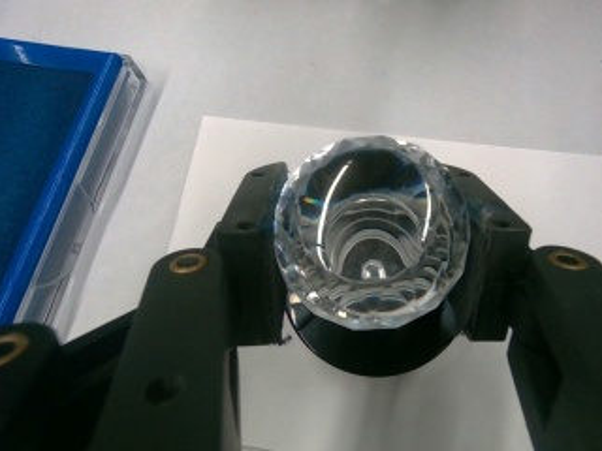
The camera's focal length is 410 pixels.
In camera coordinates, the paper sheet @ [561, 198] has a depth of 0.13 m.
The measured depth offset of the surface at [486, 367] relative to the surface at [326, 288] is 0.03 m.
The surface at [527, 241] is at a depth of 0.08 m.
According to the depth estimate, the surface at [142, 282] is 0.14 m from the camera.
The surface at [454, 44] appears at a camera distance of 0.15 m.
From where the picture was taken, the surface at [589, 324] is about 0.06 m away.
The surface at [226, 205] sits 0.14 m from the camera.
